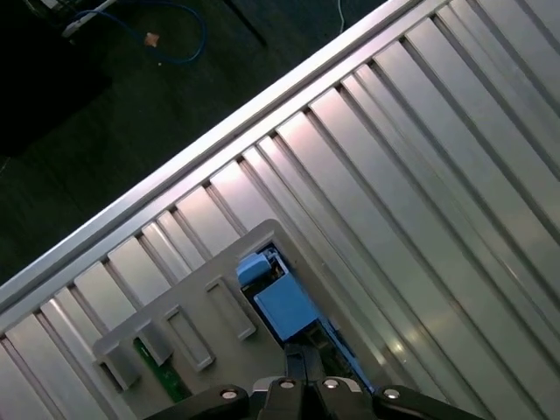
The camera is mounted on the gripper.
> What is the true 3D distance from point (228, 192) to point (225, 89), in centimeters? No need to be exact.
93
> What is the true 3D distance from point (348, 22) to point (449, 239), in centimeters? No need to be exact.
109
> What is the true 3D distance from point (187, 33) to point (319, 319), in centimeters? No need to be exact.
125
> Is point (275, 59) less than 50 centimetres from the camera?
No
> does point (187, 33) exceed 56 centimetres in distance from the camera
Yes
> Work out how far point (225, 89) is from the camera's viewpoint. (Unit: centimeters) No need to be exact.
115
